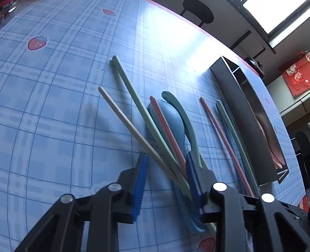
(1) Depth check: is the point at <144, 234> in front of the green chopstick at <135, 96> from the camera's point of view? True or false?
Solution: true
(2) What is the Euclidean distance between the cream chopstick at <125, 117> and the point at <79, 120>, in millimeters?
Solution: 41 mm
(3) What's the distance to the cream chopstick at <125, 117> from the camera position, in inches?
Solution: 5.6 in
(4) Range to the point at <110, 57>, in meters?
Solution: 0.182 m
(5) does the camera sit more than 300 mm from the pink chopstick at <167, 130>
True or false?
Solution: false
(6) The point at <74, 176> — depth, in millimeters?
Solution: 106 mm
